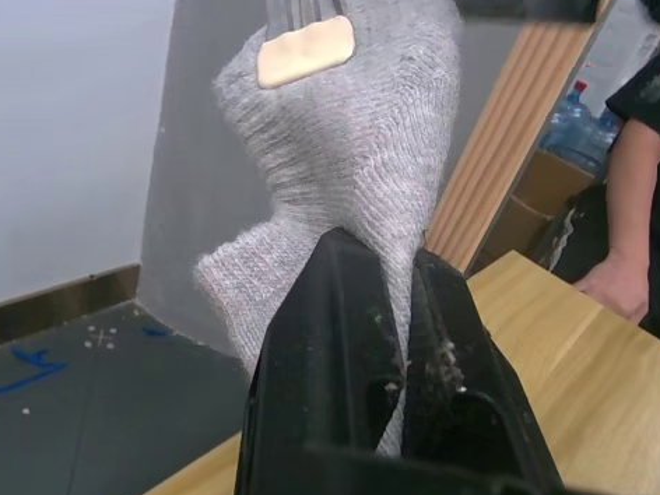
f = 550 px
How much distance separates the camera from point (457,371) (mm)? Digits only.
66
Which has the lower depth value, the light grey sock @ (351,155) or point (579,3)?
light grey sock @ (351,155)
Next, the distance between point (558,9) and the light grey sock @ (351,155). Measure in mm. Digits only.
92
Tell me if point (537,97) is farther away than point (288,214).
Yes
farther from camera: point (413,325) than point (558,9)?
No
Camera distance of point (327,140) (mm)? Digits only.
102
